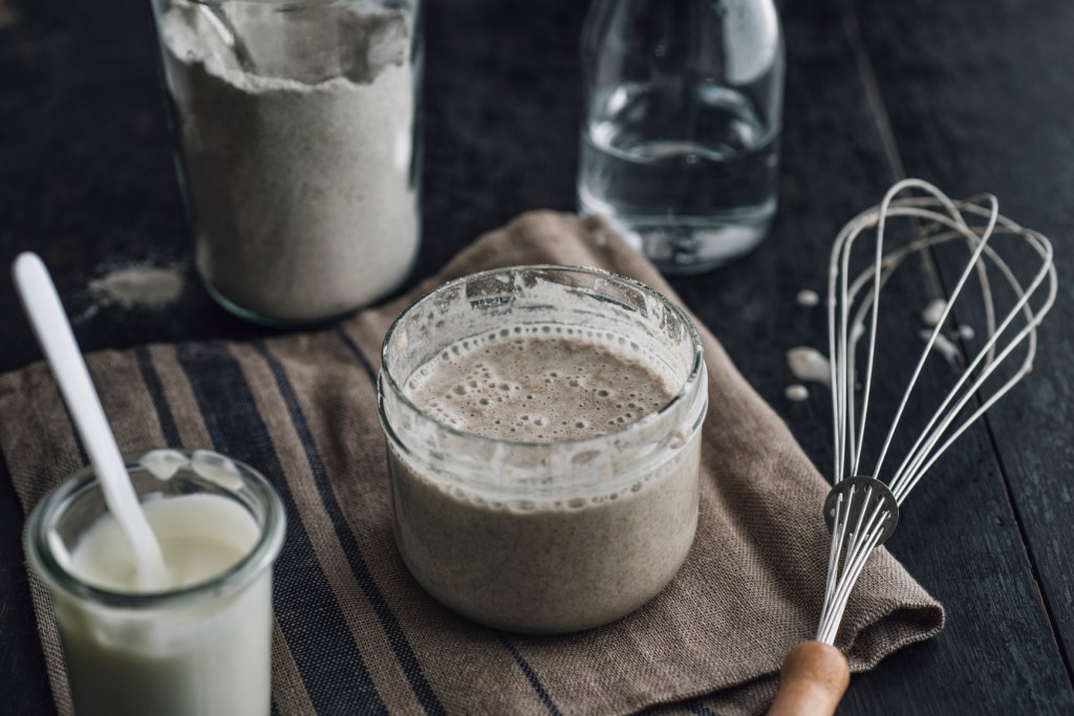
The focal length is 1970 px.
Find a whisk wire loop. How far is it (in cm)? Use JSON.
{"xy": [978, 378], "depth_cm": 70.6}
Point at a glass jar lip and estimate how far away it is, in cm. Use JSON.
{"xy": [529, 445], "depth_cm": 54.1}
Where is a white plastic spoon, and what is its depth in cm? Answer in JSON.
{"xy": [89, 414], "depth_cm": 50.8}
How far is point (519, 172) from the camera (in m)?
0.85
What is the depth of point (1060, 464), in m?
0.66
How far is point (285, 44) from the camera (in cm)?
67.2
